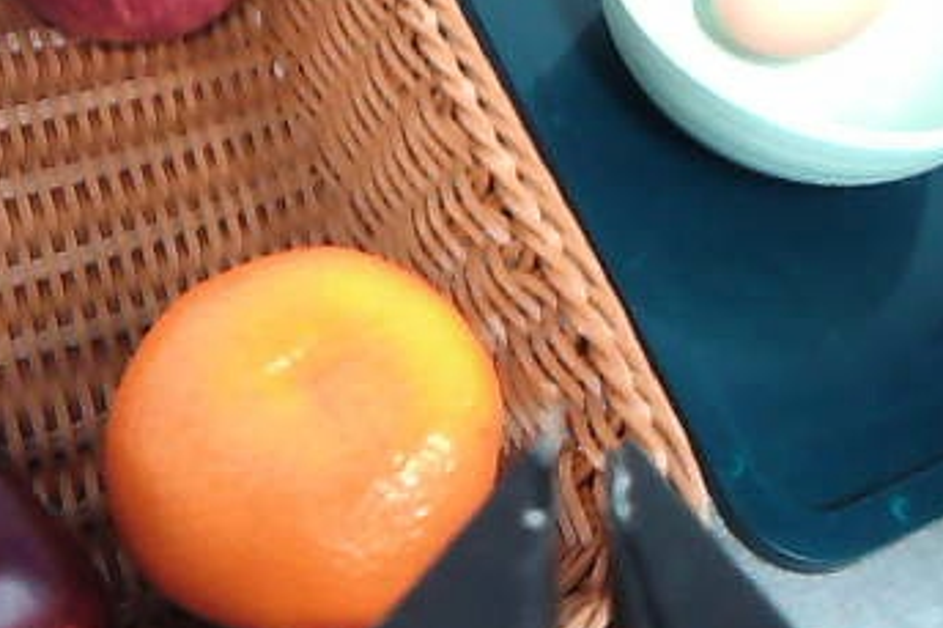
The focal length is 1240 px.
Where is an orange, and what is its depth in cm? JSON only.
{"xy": [305, 420], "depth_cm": 23.0}
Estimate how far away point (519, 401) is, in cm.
27.3
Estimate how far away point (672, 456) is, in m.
0.248
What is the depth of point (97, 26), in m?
0.313
